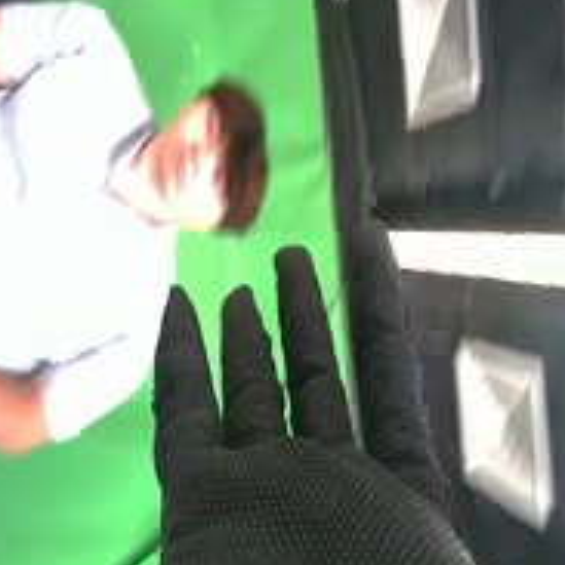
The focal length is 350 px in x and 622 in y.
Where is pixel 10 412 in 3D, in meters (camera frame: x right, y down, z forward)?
(-0.535, 0.144, 0.675)

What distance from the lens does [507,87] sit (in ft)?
5.71

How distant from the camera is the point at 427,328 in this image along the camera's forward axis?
86.27 inches

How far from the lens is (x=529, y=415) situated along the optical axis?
5.634ft

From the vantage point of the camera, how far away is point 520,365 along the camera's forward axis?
1721 mm

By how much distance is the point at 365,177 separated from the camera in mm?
2577

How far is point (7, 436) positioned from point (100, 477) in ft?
1.71

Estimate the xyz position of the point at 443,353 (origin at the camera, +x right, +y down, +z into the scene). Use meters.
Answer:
(0.988, 0.247, 2.135)

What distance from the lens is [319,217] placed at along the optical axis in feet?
4.65

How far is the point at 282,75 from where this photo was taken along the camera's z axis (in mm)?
1327

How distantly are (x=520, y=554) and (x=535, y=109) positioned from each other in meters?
1.48

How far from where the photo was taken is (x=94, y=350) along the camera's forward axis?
29.29 inches

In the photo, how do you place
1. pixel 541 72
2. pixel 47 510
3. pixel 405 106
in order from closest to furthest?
pixel 47 510 < pixel 541 72 < pixel 405 106

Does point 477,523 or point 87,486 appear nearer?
point 87,486

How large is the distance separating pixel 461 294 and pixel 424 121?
629 mm

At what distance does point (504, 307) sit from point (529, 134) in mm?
493

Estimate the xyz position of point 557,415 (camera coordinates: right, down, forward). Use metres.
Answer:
(1.362, 0.371, 1.706)

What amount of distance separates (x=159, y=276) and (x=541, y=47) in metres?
1.77

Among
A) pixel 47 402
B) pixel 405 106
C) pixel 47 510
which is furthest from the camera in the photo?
pixel 405 106

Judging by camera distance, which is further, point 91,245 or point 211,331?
point 211,331

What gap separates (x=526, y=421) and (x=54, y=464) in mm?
2067

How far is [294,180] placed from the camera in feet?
4.47
